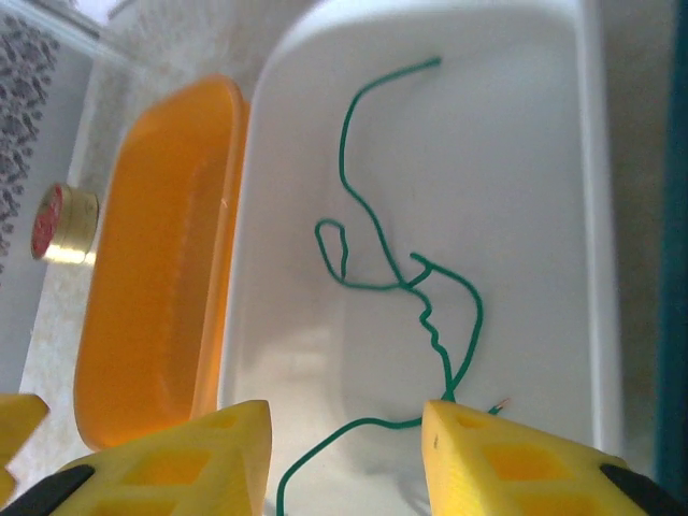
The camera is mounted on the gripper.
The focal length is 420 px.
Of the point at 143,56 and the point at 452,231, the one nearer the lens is the point at 452,231.
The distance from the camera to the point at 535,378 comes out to 6.7 in.
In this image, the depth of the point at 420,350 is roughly 8.2 in.
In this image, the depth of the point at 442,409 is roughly 3.3 in.
